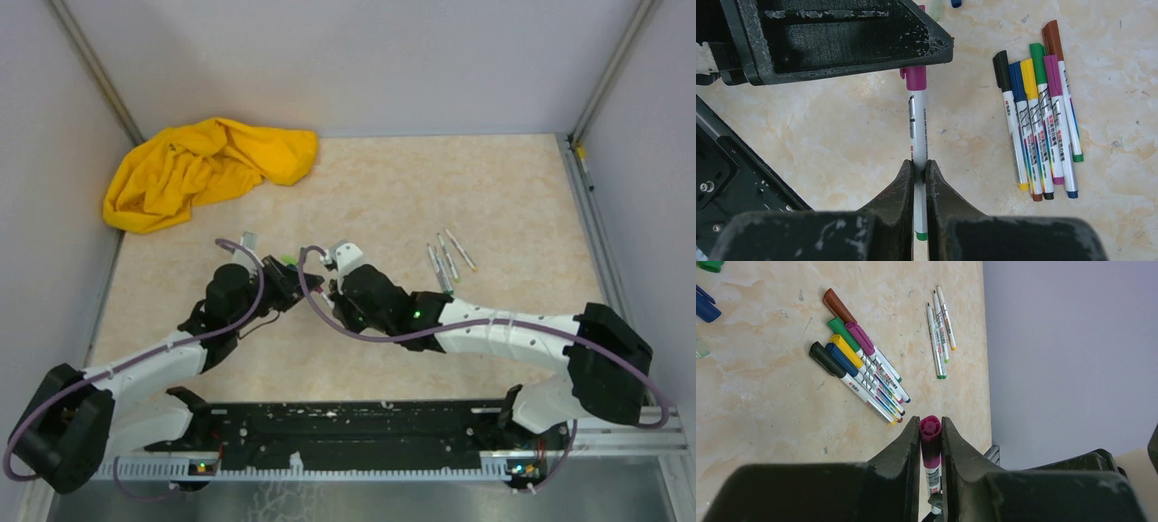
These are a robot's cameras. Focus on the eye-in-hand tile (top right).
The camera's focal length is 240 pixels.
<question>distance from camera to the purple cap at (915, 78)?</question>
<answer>13.0cm</answer>
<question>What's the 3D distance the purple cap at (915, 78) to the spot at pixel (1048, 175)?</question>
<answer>17.3cm</answer>
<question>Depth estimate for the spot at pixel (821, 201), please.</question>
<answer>27.5cm</answer>
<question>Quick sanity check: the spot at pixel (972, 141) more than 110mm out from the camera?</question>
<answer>Yep</answer>
